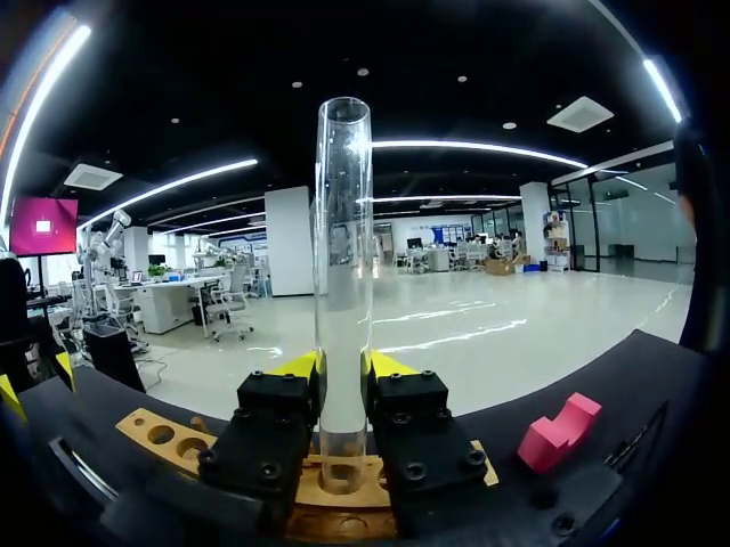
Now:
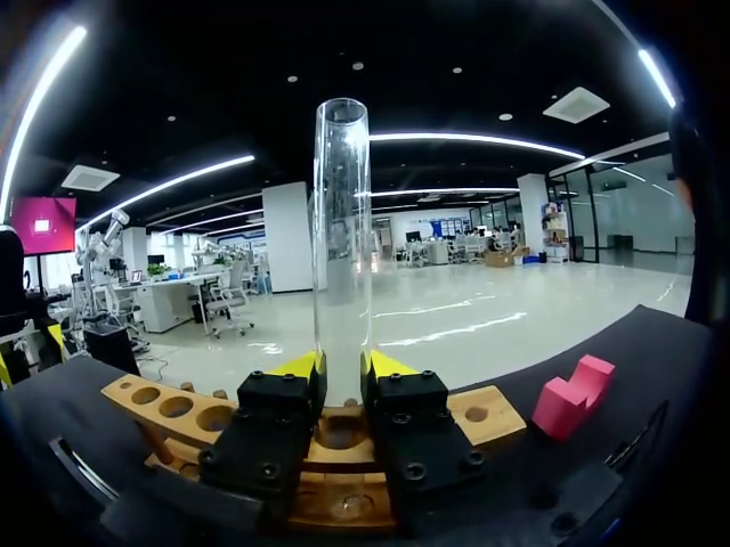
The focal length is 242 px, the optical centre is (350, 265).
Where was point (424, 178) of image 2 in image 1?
[426, 185]
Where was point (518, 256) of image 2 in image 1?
[519, 265]
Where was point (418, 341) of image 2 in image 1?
[415, 348]
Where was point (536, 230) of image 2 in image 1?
[538, 239]
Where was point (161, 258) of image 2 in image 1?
[162, 258]
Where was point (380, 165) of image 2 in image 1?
[382, 172]
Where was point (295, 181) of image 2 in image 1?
[298, 186]
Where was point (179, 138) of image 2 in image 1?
[181, 139]
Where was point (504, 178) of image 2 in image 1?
[507, 186]
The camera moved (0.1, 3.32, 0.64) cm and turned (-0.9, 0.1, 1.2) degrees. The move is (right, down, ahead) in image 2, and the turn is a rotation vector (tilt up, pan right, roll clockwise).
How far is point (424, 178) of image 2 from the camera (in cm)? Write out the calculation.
In image 1: (426, 185)
Lens distortion: too large to triangulate
Depth by eye ≈ 525.1 cm
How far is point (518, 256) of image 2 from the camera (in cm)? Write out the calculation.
In image 1: (519, 265)
Lens distortion: too large to triangulate
Depth by eye ≈ 503.3 cm
